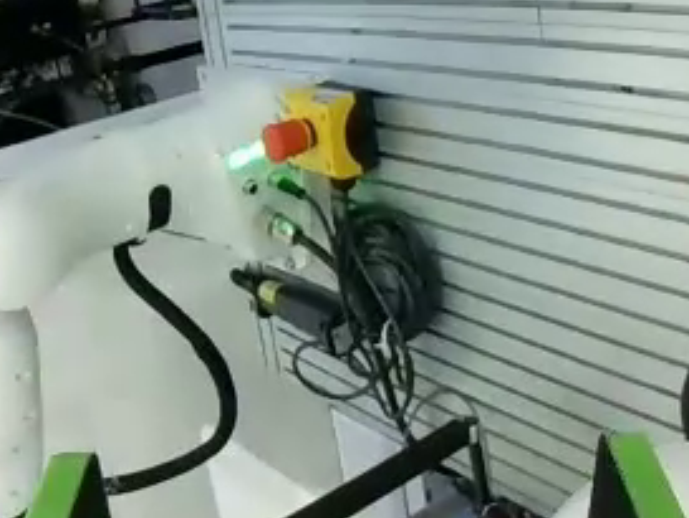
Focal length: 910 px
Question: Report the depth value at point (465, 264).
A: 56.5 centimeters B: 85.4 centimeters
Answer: B

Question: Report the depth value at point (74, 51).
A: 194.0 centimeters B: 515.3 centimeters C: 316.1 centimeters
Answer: C

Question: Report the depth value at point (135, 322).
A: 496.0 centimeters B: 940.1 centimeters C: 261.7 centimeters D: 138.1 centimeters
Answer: D

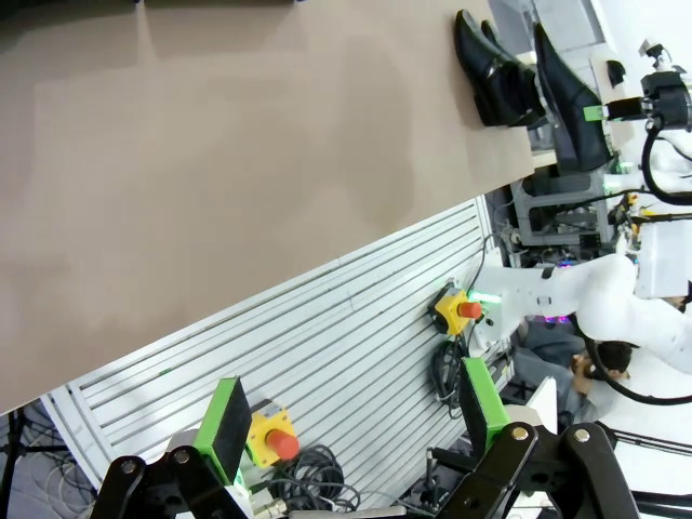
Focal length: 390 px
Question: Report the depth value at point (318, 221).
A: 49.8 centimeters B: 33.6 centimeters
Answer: A

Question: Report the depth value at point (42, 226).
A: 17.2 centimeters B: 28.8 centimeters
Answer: B

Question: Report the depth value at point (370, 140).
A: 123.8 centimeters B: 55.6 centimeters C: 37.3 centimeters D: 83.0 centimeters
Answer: B

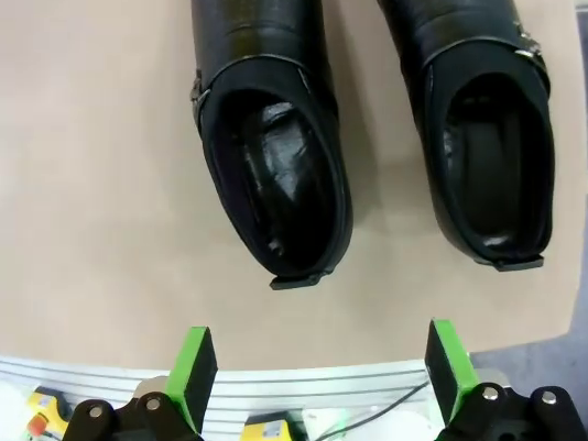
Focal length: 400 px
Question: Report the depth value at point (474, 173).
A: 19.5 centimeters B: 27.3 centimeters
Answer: A

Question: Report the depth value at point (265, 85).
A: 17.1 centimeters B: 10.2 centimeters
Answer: A

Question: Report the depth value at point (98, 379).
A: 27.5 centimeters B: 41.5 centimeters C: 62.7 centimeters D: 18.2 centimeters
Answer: C

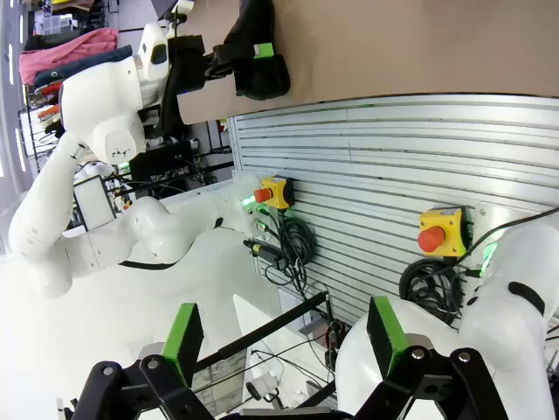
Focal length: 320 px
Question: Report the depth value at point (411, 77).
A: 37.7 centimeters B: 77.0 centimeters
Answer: A

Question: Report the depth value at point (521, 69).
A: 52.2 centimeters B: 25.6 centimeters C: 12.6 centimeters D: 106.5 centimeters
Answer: B

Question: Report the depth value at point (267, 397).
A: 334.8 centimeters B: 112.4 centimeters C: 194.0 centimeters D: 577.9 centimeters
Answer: B

